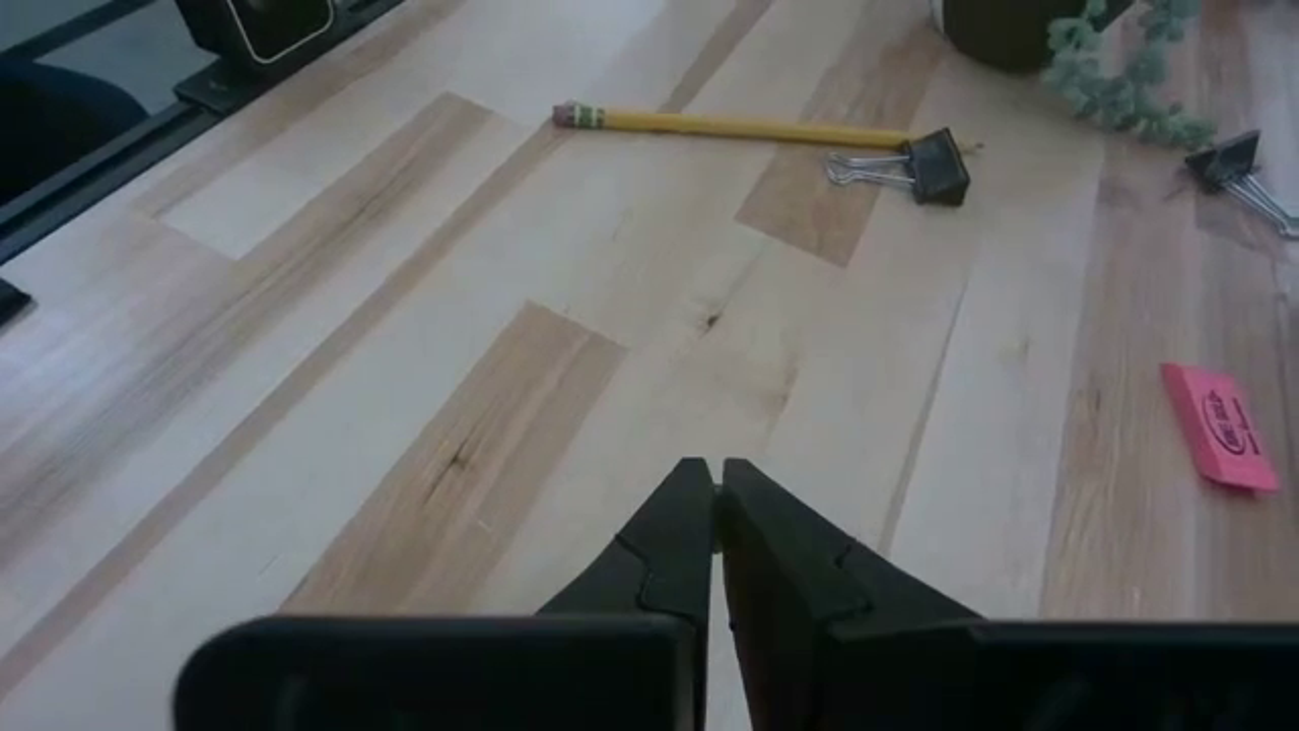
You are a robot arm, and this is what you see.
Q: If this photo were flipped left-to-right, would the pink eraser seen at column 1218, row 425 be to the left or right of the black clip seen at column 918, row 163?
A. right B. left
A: B. left
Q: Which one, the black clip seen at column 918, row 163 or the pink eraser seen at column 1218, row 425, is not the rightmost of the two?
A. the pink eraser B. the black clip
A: B. the black clip
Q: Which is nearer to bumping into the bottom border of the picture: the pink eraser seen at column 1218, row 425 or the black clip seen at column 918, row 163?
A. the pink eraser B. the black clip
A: A. the pink eraser
